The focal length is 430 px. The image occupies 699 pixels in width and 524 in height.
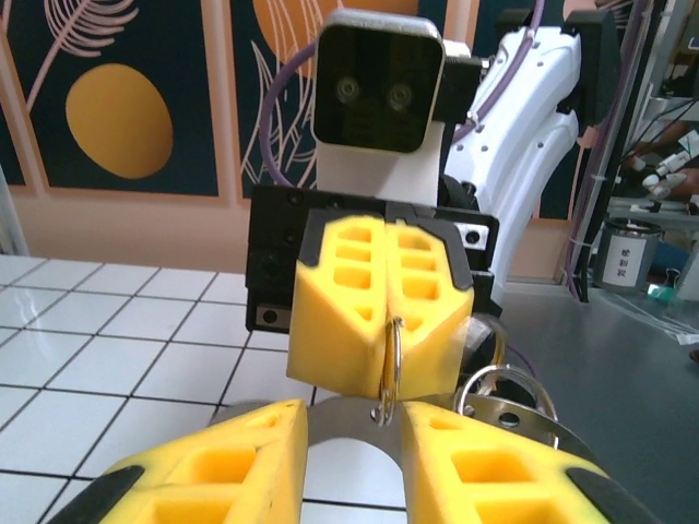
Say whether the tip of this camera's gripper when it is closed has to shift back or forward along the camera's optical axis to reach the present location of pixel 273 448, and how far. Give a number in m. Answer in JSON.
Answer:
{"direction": "back", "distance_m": 0.024}

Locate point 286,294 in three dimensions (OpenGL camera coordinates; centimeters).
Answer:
(-2.6, -1.3, -18.4)

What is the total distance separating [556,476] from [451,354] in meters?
0.054

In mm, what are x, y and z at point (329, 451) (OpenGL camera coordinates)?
(-18, -182, -418)

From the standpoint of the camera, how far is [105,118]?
0.698m

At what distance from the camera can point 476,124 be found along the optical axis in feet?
1.094

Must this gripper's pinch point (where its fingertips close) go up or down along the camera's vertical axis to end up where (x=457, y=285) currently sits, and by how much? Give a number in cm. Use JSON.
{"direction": "up", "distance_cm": 2.8}

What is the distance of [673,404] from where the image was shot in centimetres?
49.6

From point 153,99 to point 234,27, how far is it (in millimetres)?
175

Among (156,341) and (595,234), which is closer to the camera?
(156,341)

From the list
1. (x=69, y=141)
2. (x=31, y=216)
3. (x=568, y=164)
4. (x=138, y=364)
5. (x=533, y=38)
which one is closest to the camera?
(x=533, y=38)

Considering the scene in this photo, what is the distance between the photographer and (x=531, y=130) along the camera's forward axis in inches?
14.01

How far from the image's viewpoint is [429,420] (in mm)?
80

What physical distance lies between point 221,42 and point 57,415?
0.535m

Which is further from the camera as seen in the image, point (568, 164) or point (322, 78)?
point (568, 164)

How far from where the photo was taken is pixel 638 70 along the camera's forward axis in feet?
1.888

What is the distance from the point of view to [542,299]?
69.7 centimetres

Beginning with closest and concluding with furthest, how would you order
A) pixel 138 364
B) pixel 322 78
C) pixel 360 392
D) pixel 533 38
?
pixel 360 392 < pixel 322 78 < pixel 533 38 < pixel 138 364

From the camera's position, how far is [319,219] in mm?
143

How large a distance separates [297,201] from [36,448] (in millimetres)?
416

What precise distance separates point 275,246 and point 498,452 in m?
0.119

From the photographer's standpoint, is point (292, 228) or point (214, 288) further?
point (214, 288)

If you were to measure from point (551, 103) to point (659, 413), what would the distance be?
0.375 meters

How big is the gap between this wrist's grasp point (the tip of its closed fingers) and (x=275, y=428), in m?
0.023

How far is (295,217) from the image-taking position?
6.58 inches

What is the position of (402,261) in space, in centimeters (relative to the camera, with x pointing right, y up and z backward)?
(1.7, 0.1, -13.1)

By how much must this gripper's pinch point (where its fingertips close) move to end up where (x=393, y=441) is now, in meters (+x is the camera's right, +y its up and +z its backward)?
(0.045, -0.143, -0.337)
